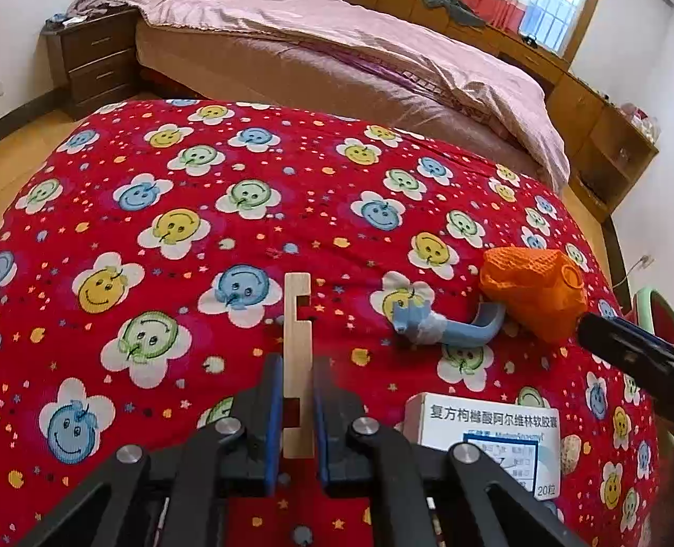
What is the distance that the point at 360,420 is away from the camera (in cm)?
7.9

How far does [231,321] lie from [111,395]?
0.219 ft

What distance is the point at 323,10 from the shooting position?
1.249 metres

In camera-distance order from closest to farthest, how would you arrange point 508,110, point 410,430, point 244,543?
point 244,543 < point 410,430 < point 508,110

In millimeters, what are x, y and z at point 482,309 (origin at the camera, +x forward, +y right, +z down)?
(179, 87, 21)

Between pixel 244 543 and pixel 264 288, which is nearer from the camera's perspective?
pixel 244 543

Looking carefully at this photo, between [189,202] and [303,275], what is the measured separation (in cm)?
10.1

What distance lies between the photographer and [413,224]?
0.729ft

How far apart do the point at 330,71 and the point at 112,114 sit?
76.1cm

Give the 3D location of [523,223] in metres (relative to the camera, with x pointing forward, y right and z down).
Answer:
(0.276, 0.182, -0.048)

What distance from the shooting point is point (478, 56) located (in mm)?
1459

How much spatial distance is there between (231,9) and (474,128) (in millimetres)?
1072

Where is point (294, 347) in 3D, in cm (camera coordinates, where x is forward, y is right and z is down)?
(12.1, -1.6, 2.8)

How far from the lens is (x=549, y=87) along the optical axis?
210.5cm

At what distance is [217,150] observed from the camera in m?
0.224

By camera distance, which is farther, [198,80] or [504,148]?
[198,80]

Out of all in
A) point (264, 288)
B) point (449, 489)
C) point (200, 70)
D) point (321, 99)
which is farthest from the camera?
point (200, 70)

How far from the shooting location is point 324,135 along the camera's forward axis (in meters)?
0.268

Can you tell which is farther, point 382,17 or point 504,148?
point 382,17

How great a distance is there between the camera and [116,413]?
0.338 ft

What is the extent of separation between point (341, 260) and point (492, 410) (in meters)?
0.114

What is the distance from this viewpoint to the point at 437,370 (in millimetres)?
157
